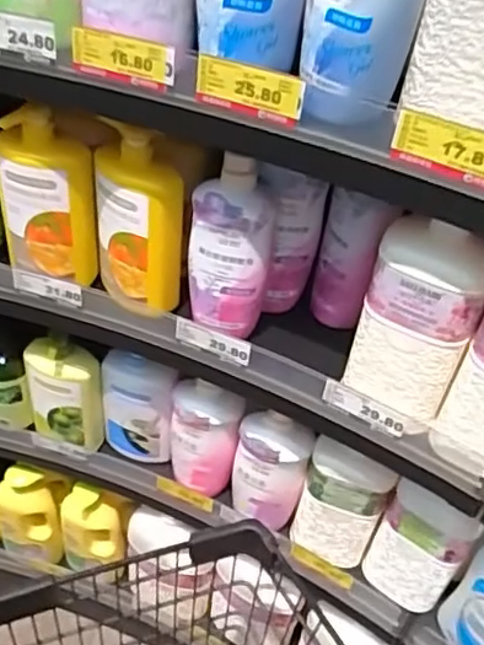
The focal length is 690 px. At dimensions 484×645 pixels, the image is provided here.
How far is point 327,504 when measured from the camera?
89.0 centimetres

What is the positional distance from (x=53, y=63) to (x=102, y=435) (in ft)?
2.028

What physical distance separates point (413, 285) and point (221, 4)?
11.16 inches

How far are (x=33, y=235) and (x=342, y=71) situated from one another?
16.18 inches

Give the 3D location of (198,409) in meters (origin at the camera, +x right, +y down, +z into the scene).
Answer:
(-0.061, 0.120, 0.924)

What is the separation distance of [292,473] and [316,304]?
22.6cm

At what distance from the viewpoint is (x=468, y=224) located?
543 millimetres

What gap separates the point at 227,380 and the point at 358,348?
0.159 m

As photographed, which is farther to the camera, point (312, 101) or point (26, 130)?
point (26, 130)

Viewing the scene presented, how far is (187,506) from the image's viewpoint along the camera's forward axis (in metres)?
1.016

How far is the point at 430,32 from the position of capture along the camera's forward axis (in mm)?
539

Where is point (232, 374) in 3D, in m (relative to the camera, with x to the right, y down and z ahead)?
(-0.013, 0.061, 0.787)

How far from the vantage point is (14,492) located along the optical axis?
1120 millimetres

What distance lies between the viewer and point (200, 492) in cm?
100.3

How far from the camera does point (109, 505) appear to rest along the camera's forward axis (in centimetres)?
115.5

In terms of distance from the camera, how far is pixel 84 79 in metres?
0.619

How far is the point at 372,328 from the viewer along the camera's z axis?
2.259ft

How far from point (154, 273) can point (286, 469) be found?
1.019 feet

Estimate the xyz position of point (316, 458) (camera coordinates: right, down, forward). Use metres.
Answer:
(0.089, 0.170, 0.853)
